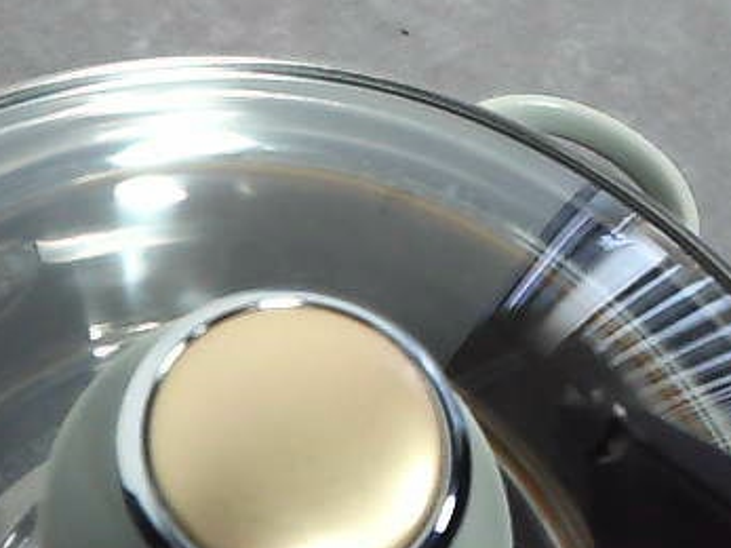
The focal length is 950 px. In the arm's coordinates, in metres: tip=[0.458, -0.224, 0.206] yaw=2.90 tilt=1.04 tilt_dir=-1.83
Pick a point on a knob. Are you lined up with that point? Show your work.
Knob: pixel (287, 441)
Spot straight below the gripper: (238, 413)
Gap right in the picture ≈ 0.007 m
Gap up in the picture ≈ -0.006 m
Picture right, in the arm's axes = (cos(yaw), sin(yaw)) = (cos(2.90), sin(2.90)) = (-0.971, 0.239)
Picture up, in the arm's axes = (-sin(yaw), cos(yaw)) = (-0.239, -0.971)
Move = gap right · picture right + gap up · picture up = 0.007 · (-0.971, 0.239) + (-0.006) · (-0.239, -0.971) = (-0.005, 0.007) m
Goal = tip + move = (0.458, -0.224) + (-0.005, 0.007) = (0.453, -0.217) m
Distance to move = √((-0.005)² + 0.007²) = 0.009 m
Lined up (within 0.02 m)? 0.009 < 0.02, so yes
